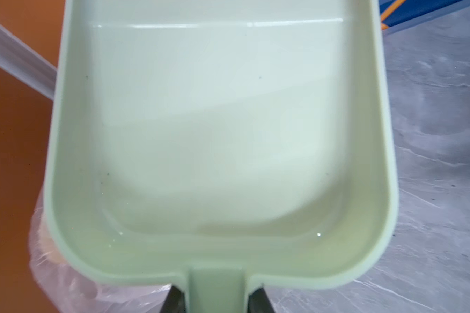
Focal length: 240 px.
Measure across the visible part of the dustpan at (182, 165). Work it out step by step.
True span ≈ 12.1 cm
Edge pixels: (46, 170), (393, 158)
Span in pixels = √((393 - 46)² + (170 - 158)²) = 347 px
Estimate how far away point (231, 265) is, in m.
0.077
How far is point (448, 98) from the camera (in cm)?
44.7
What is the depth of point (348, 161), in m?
0.098
